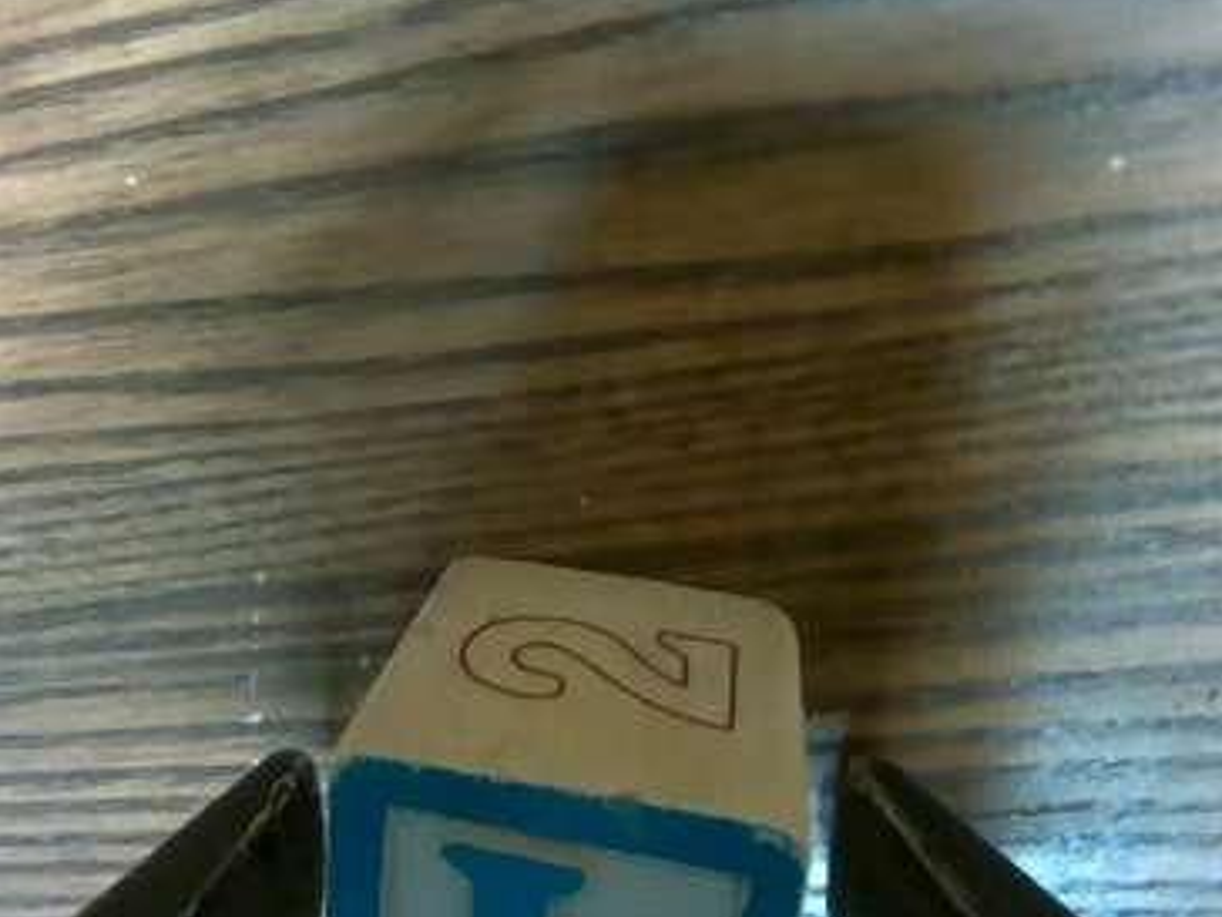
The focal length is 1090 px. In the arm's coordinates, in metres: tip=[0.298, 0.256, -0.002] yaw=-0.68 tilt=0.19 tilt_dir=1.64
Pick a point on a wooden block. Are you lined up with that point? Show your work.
Wooden block: at (575, 696)
Going straight down, the gripper lands at: (569, 814)
Gap right in the image ≈ 0.002 m
Gap up in the image ≈ 0.018 m
Image right, in the arm's axes = (cos(yaw), sin(yaw)) = (cos(-0.68), sin(-0.68)) = (0.778, -0.629)
Image up, in the arm's axes = (-sin(yaw), cos(yaw)) = (0.629, 0.778)
Move = gap right × image right + gap up × image up = 0.002 × (0.778, -0.629) + 0.018 × (0.629, 0.778) = (0.013, 0.013) m
New position = tip + move = (0.298, 0.256) + (0.013, 0.013) = (0.311, 0.269) m
Distance to move = √(0.013² + 0.013²) = 0.018 m
Lined up (within 0.02 m)? 0.018 < 0.02, so yes
